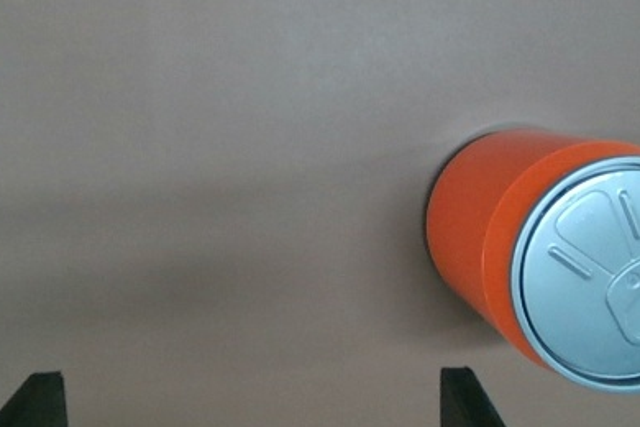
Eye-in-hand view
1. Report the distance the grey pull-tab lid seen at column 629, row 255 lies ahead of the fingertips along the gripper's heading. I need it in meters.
Approx. 0.257 meters
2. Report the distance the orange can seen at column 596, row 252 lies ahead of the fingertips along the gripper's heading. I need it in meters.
Approx. 0.257 meters
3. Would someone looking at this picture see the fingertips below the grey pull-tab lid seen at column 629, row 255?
Yes
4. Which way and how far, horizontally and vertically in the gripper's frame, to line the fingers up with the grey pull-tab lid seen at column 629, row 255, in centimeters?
23.8 centimeters right, 4.4 centimeters down
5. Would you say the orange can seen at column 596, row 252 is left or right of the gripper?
Right
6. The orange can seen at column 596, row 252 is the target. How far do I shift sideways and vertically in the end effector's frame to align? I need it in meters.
0.215 meters right, 0.041 meters down
